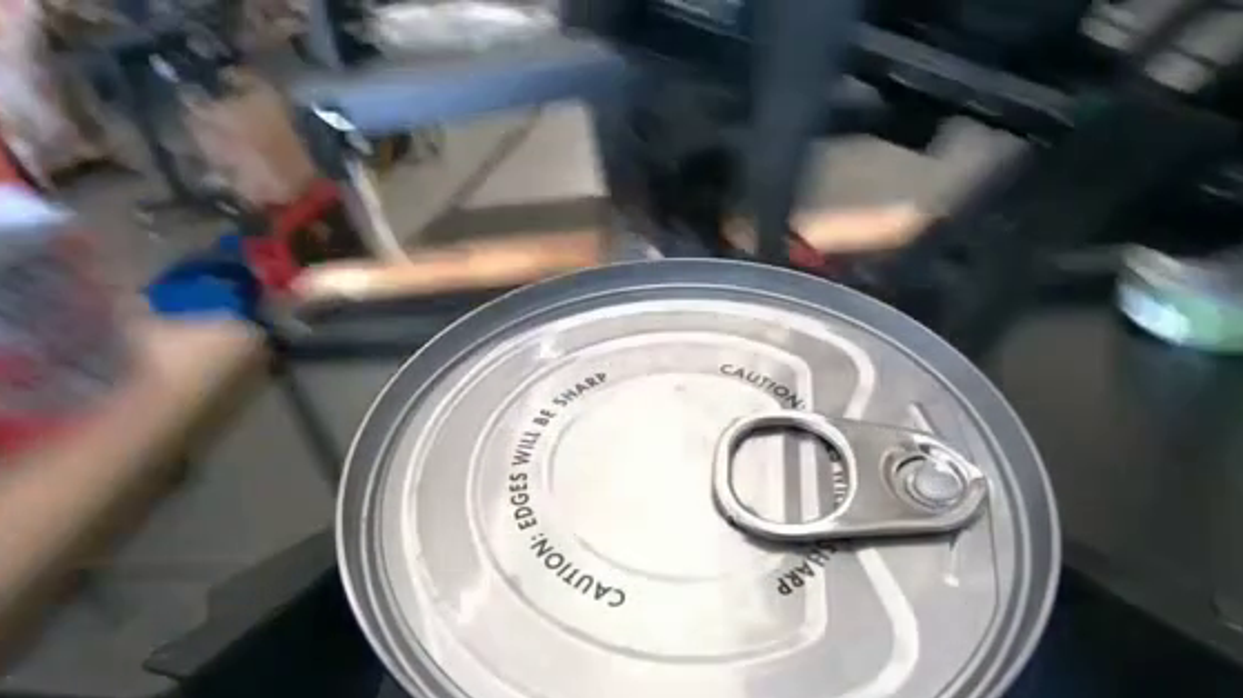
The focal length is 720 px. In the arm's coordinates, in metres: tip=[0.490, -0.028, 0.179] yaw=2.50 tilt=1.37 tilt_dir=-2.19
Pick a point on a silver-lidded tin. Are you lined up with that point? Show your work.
Silver-lidded tin: pixel (701, 534)
Spot straight below the gripper: (684, 532)
Offset right in the image ≈ 0.002 m
Offset up in the image ≈ -0.020 m
Image right, in the arm's axes = (cos(yaw), sin(yaw)) = (cos(2.50), sin(2.50)) = (-0.801, 0.598)
Image up, in the arm's axes = (-sin(yaw), cos(yaw)) = (-0.598, -0.801)
Move = offset right * image right + offset up * image up = 0.002 * (-0.801, 0.598) + (-0.020) * (-0.598, -0.801) = (0.010, 0.017) m
Goal = tip + move = (0.490, -0.028) + (0.010, 0.017) = (0.500, -0.011) m
Distance to move = sqrt(0.010^2 + 0.017^2) = 0.01972 m
Lined up (within 0.02 m)? 0.01972 < 0.02, so yes
